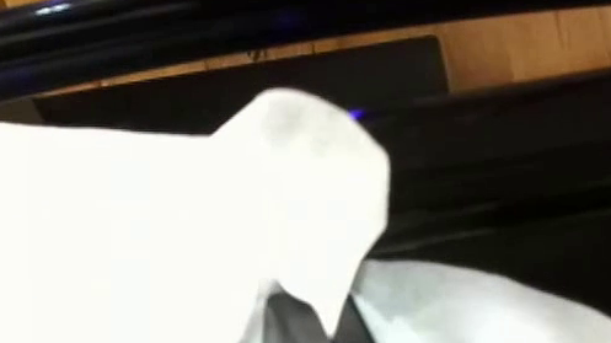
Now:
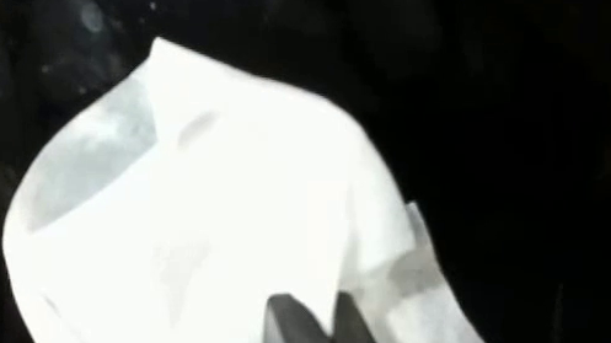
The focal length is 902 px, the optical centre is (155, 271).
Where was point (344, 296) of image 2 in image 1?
moved
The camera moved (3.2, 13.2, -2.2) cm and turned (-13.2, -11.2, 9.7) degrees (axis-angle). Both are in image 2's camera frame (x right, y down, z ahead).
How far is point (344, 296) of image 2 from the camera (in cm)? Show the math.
Match in image 1: it moved, so can't triangulate
Depth by eye ≈ 16.5 cm
